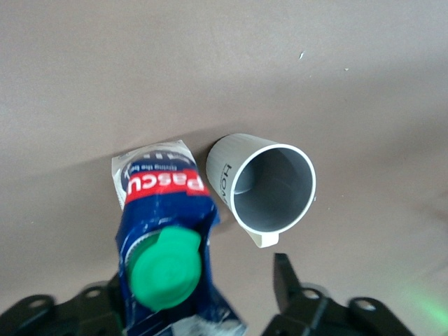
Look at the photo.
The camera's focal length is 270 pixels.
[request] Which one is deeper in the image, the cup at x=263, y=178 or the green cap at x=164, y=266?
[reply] The cup
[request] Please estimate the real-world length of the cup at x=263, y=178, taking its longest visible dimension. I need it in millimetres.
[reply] ~113 millimetres
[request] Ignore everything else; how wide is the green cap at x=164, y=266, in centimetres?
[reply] ~3.1 centimetres
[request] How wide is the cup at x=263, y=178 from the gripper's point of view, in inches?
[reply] ~3.0 inches
